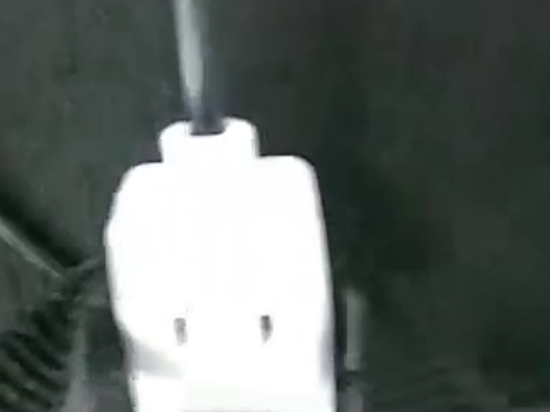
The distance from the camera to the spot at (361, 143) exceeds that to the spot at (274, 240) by 0.03 m.
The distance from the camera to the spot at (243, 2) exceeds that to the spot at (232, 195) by 0.02 m.
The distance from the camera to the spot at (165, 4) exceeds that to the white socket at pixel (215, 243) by 0.02 m.
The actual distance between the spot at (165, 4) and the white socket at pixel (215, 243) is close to 0.05 m.
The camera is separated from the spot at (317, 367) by 0.11 m.
